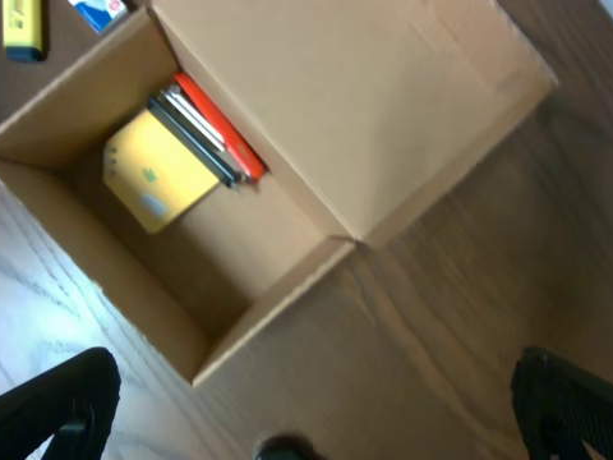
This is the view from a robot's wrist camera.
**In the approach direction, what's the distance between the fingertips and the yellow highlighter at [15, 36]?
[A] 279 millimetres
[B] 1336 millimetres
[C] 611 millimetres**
[A] 279 millimetres

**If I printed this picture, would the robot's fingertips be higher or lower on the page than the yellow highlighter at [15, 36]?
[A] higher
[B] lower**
[B] lower

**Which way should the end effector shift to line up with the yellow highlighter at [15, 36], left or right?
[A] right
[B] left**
[B] left

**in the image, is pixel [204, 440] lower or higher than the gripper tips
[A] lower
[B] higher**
[A] lower

